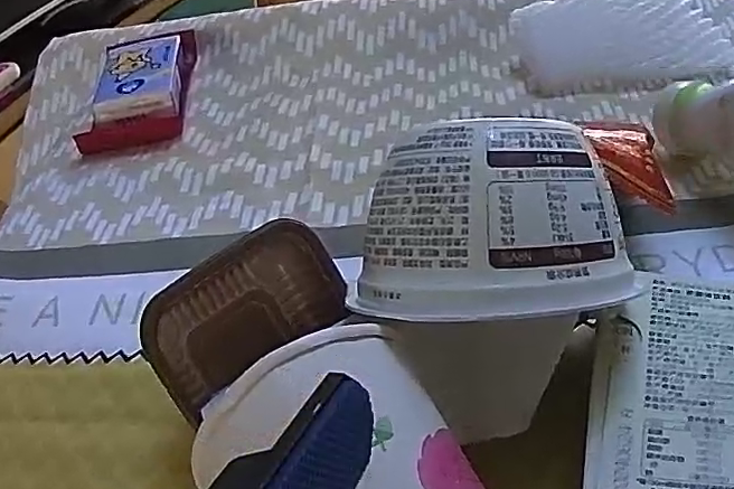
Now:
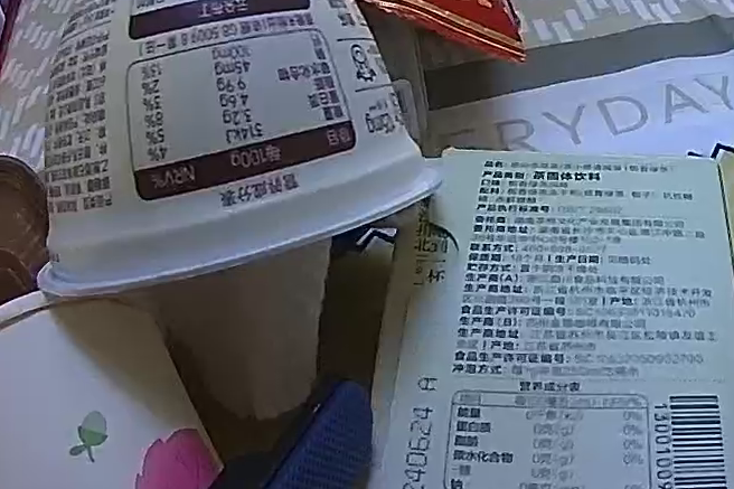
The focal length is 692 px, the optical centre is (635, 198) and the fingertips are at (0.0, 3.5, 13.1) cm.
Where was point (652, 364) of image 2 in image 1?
out of view
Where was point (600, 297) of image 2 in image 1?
out of view
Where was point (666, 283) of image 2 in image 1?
out of view
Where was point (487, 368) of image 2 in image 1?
[665, 407]
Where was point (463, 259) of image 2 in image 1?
[645, 340]
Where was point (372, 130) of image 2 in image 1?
[619, 248]
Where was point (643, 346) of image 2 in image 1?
out of view
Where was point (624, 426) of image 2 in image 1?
out of view
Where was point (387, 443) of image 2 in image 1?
[604, 446]
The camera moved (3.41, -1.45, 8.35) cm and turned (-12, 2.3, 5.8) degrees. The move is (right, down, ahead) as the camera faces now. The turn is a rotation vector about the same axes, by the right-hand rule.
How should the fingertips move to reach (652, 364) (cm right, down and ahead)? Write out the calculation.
Match in image 1: out of view, so can't triangulate
Depth by eye ≈ 13.3 cm
Right of the camera = (x - centre x) · depth / focal length = (652 - 635) · 13.3 / 692 = 0.3 cm
Down from the camera = (y - centre y) · depth / focal length = (364 - 198) · 13.3 / 692 = 3.2 cm
From the fingertips = (right, down, depth) - fingertips = (0.3, 3.2, 13.3) - (0.0, 3.5, 13.1) = (0.3, -0.3, 0.2) cm
Between the fingers? yes
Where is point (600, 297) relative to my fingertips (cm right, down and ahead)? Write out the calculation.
Match in image 1: out of view, so can't triangulate
Depth by eye ≈ 14.3 cm
Right of the camera = (x - centre x) · depth / focal length = (600 - 635) · 14.3 / 692 = -0.7 cm
Down from the camera = (y - centre y) · depth / focal length = (297 - 198) · 14.3 / 692 = 2.0 cm
From the fingertips = (right, down, depth) - fingertips = (-0.7, 2.0, 14.3) - (0.0, 3.5, 13.1) = (-0.7, -1.5, 1.2) cm
Between the fingers? no
